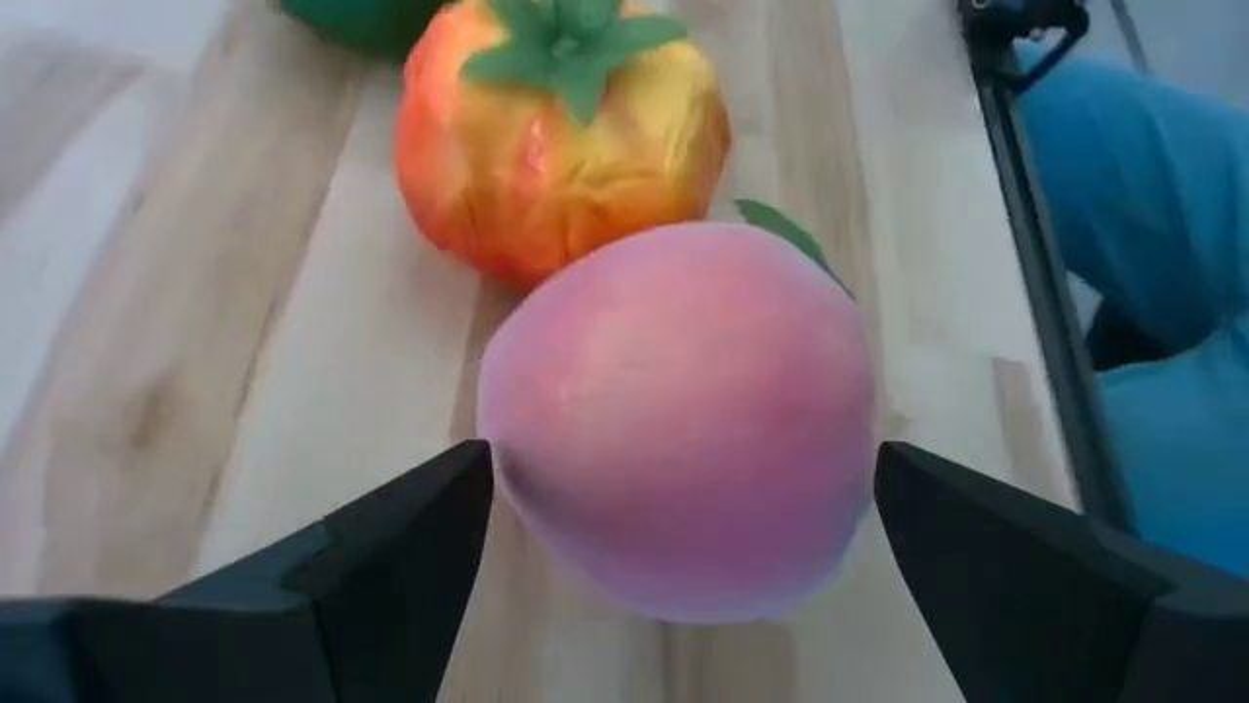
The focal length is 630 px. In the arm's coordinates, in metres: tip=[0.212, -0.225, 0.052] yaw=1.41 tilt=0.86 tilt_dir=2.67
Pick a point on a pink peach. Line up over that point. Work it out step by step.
Pink peach: pixel (682, 440)
Spot straight below the gripper: (688, 467)
Error right in the image ≈ -0.007 m
Error up in the image ≈ 0.000 m
Image right, in the arm's axes = (cos(yaw), sin(yaw)) = (cos(1.41), sin(1.41)) = (0.160, 0.987)
Image up, in the arm's axes = (-sin(yaw), cos(yaw)) = (-0.987, 0.160)
Move = error right · image right + error up · image up = -0.007 · (0.160, 0.987) + 0.000 · (-0.987, 0.160) = (-0.001, -0.007) m
Target = tip + move = (0.212, -0.225) + (-0.001, -0.007) = (0.211, -0.232) m
Length of the move = √((-0.001)² + (-0.007)²) = 0.007 m
Lined up before moving (within 0.02 m)? 0.007 < 0.02, so yes
